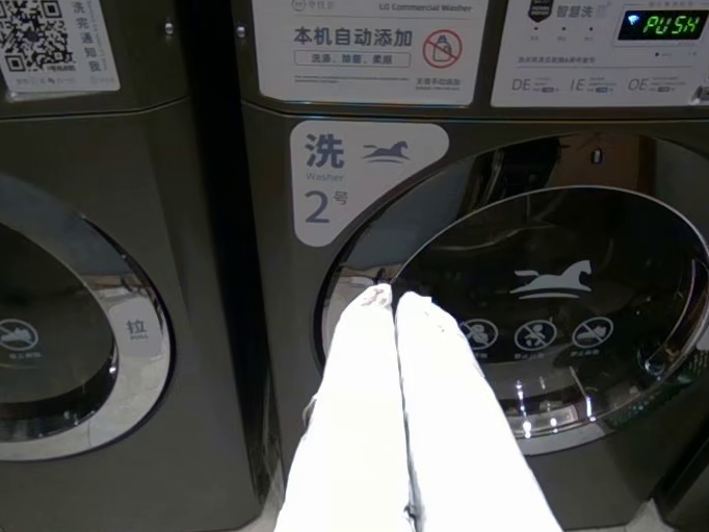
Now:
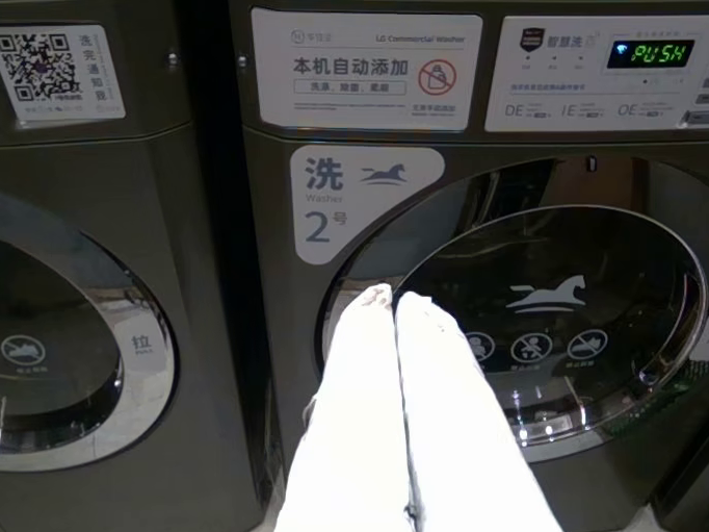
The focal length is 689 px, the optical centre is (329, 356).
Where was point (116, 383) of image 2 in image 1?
[111, 370]
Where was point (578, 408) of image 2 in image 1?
[583, 399]
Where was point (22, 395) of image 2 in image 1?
[14, 382]
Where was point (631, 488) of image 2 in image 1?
[634, 483]
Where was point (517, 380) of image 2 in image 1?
[520, 370]
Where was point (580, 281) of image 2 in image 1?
[586, 266]
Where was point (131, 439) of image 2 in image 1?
[125, 429]
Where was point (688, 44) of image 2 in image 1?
[702, 14]
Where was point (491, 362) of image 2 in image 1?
[494, 350]
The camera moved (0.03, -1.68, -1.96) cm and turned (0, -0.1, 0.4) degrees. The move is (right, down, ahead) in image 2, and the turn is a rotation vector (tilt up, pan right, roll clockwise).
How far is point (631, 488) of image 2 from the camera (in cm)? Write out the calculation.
In image 1: (634, 483)
Lens distortion: small
Corrected for the turn = (634, 483) rotated by (0, 0.1, -0.4) degrees = (636, 481)
Parallax in y = 481 - 488 = -7 px, too small to triangulate
Estimated depth ~ 118.1 cm
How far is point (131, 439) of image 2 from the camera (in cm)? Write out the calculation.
In image 1: (125, 429)
Lens distortion: small
Corrected for the turn = (125, 429) rotated by (0, 0.1, -0.4) degrees = (127, 430)
Parallax in y = 430 - 439 = -9 px, too small to triangulate
Estimated depth ~ 102.1 cm
